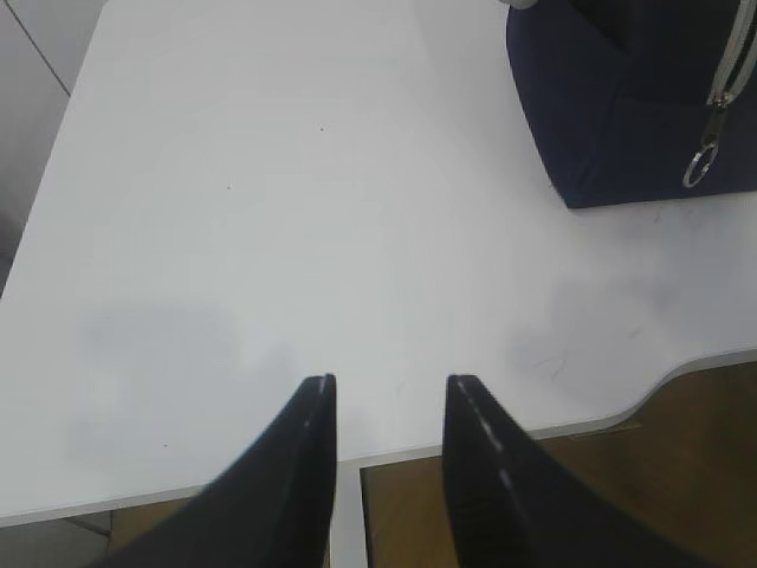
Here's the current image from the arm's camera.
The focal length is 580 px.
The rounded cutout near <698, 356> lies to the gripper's right.
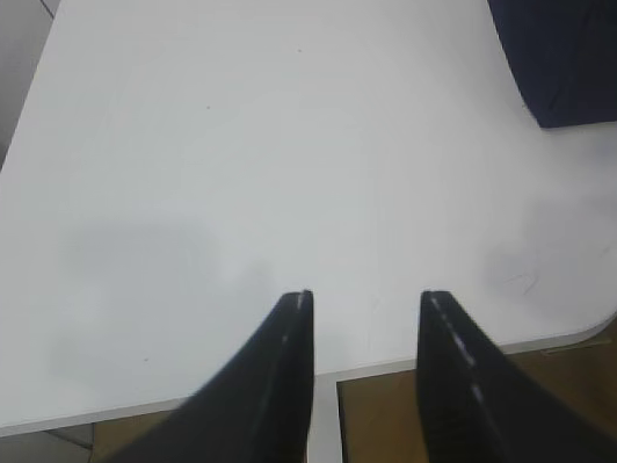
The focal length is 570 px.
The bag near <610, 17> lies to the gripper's right.
